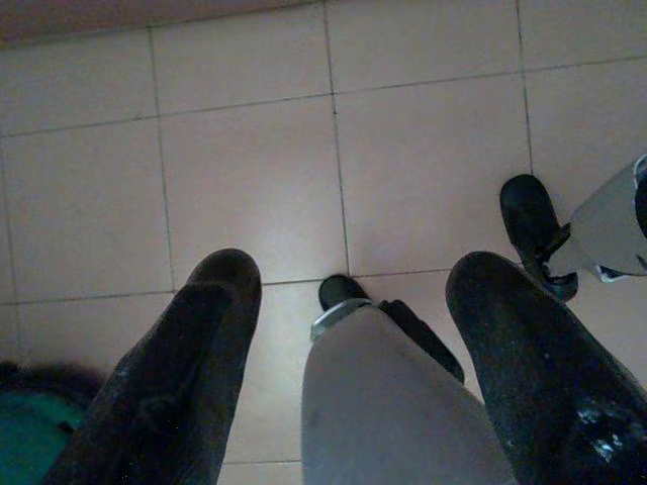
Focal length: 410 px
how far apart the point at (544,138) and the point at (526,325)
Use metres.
0.625 m.
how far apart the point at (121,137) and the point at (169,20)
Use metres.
0.200 m.
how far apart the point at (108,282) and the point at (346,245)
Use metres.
0.398 m.
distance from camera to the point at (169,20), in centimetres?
64.0 cm.
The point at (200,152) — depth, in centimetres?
64.6 cm.
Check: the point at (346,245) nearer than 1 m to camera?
Yes.
